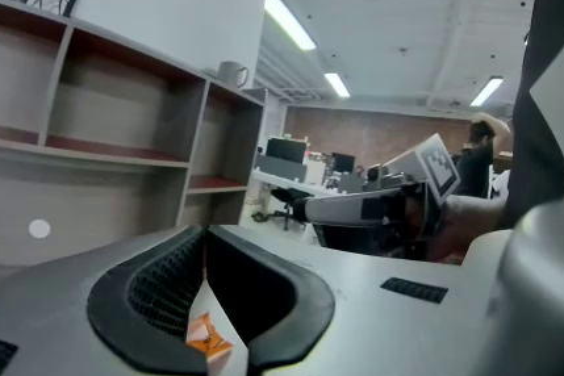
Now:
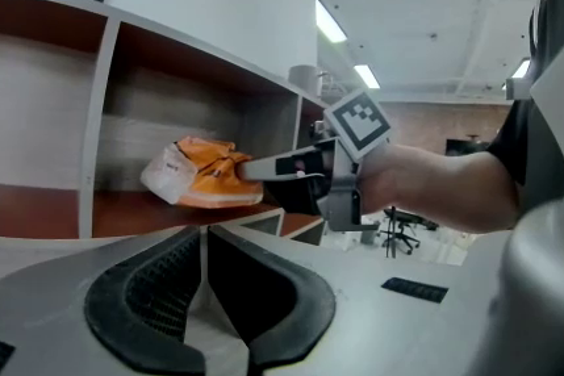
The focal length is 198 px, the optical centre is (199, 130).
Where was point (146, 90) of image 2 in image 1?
[97, 70]
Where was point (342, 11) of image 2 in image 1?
[314, 21]
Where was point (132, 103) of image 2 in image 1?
[86, 78]
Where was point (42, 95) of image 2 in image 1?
[25, 68]
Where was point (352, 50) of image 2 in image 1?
[325, 59]
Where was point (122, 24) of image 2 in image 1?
[74, 28]
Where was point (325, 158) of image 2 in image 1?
moved
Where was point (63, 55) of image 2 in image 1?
[42, 43]
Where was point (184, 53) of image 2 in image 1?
[114, 46]
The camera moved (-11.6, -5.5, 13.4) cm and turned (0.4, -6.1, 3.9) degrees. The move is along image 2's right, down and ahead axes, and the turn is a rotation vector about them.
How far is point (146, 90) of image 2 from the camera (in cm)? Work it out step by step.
Match in image 1: (97, 70)
Lens distortion: too large to triangulate
Estimated depth ≈ 31.0 cm
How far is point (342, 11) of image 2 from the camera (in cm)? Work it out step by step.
Match in image 1: (314, 21)
Lens distortion: too large to triangulate
Estimated depth ≈ 194.1 cm
